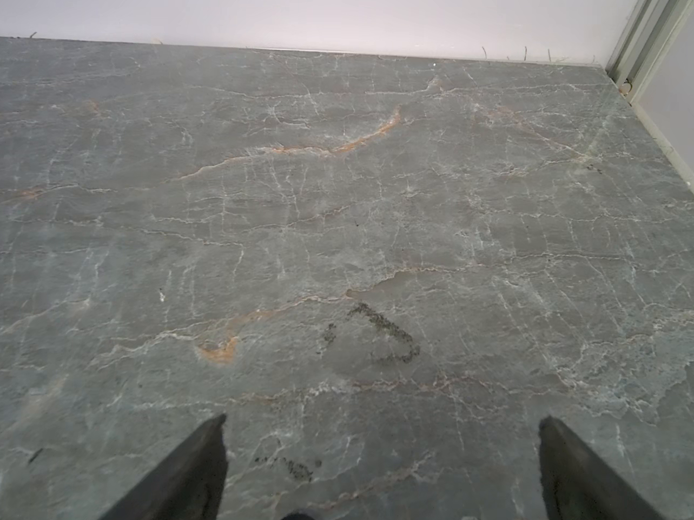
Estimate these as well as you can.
| the spot at (655, 277) distance from lens | 20.3 cm |
| lens-to-spot at (556, 186) distance | 24.8 cm |
| distance camera to the spot at (136, 227) | 23.7 cm |
| the spot at (276, 448) ↔ the spot at (136, 227) distance | 15.6 cm |
| the spot at (223, 86) farther than the spot at (276, 448) by | 16.8 cm |
| measured depth of the spot at (421, 70) | 34.4 cm |
| viewer distance to the spot at (67, 65) | 35.8 cm |
